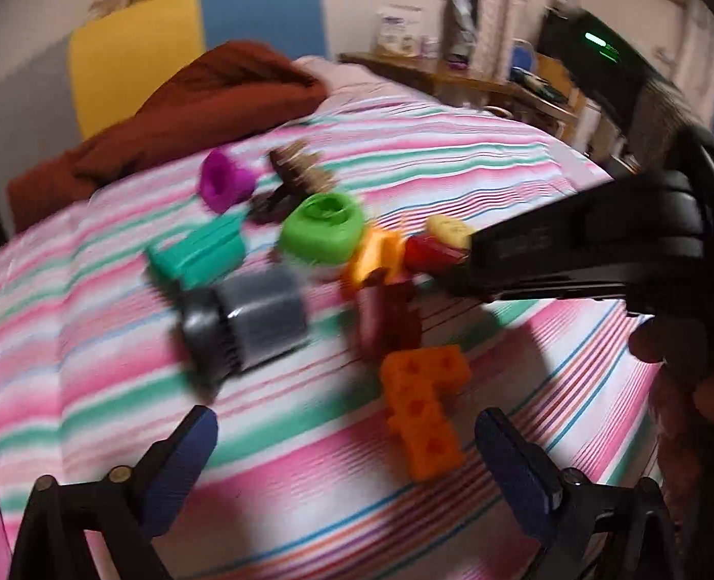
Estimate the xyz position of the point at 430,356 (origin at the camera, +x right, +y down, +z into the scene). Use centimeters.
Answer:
(3.5, 3.1, 14.4)

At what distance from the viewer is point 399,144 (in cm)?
36.4

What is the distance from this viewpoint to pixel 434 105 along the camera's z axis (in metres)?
0.498

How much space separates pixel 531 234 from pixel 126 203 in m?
0.348

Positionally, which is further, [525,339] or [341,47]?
[341,47]

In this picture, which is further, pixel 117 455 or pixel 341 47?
pixel 341 47

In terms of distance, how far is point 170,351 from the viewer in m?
0.153

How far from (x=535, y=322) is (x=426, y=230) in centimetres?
10.3

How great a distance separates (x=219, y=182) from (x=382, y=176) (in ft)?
0.515

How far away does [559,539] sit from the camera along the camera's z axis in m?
0.042

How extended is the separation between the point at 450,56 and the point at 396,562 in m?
1.773

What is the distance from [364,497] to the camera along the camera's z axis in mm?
113

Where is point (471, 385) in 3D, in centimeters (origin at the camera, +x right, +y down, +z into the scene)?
(6.2, 5.0, 15.5)

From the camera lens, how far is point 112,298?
0.569ft

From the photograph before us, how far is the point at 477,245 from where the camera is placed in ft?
0.313

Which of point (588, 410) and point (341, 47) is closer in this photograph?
point (588, 410)

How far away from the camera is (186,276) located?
6.01 inches

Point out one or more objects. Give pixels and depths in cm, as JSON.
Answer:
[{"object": "orange block", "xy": [422, 408], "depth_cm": 12.6}]
